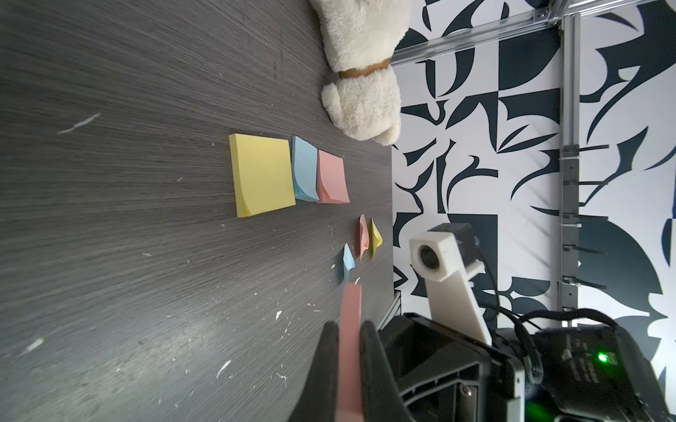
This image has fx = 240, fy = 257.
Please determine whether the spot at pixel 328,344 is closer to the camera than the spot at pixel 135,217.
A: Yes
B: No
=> A
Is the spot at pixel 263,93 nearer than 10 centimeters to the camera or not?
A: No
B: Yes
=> A
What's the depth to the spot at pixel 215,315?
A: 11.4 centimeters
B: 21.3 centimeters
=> B
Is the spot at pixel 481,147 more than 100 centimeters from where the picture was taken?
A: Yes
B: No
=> B
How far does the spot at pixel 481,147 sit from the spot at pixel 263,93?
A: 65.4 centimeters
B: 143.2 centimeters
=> A
